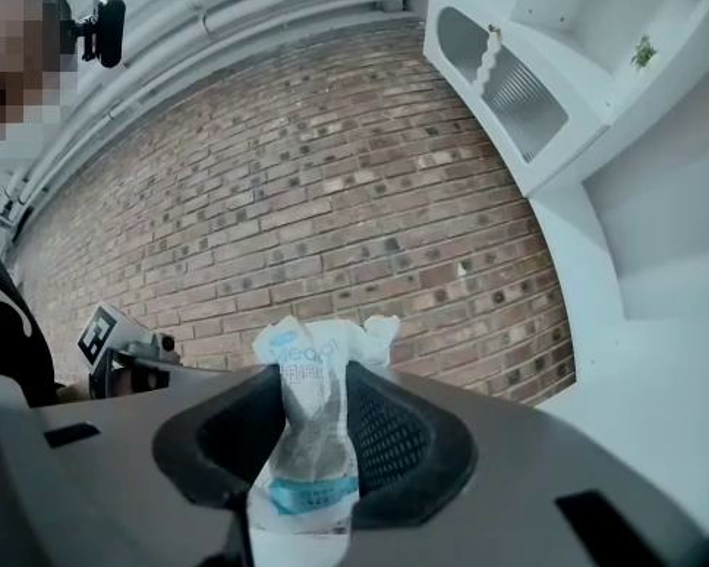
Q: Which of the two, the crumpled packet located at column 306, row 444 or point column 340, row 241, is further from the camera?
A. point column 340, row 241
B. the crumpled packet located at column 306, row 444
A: A. point column 340, row 241
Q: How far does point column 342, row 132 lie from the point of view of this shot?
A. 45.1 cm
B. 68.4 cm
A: B. 68.4 cm
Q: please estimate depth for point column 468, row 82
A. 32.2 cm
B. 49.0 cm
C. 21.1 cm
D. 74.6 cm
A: B. 49.0 cm
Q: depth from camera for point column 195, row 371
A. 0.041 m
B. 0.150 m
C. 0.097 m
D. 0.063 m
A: B. 0.150 m
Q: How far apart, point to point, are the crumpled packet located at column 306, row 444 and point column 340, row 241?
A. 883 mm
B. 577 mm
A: B. 577 mm
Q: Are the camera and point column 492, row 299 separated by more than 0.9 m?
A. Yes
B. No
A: B. No
